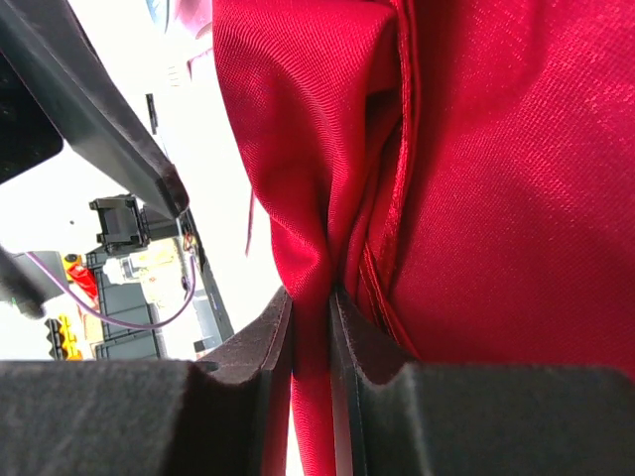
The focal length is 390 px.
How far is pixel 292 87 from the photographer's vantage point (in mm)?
101

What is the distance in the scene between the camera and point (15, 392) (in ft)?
0.106

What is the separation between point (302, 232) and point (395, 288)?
0.111ft

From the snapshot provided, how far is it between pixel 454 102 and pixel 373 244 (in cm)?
5.1

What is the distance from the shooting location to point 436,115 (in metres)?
0.092

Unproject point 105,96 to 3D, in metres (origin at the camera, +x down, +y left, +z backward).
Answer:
(-0.033, 0.048, -0.088)

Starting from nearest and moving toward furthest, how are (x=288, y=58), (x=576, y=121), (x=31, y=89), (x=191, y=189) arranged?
(x=576, y=121)
(x=288, y=58)
(x=31, y=89)
(x=191, y=189)

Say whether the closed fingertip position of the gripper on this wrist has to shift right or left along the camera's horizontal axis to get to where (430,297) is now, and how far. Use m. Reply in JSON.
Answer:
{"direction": "right", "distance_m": 0.033}

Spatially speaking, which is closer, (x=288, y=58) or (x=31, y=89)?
(x=288, y=58)

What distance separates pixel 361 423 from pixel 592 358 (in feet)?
0.155

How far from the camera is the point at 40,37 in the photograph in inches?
3.38

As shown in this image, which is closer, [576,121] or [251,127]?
[576,121]

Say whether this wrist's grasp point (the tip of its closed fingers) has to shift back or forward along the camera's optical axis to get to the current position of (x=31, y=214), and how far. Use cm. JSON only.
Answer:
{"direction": "forward", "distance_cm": 31.5}

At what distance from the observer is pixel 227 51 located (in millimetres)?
99

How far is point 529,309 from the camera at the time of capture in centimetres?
8.1

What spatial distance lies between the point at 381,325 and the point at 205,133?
0.271m

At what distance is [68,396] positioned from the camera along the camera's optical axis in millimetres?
32

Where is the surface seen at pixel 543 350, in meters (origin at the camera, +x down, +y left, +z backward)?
(0.022, -0.047, -0.080)

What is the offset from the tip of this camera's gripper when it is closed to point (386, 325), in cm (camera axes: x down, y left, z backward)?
(0.8, -2.3, 2.4)

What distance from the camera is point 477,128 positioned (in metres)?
0.082

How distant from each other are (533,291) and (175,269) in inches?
43.45

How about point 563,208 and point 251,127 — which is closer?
point 563,208

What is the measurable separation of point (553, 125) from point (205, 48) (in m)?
0.255

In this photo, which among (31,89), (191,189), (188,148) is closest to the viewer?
(31,89)

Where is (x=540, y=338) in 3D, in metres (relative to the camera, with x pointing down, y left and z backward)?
(0.020, -0.046, -0.080)

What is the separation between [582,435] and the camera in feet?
0.099

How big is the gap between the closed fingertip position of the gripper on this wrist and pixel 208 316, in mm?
553
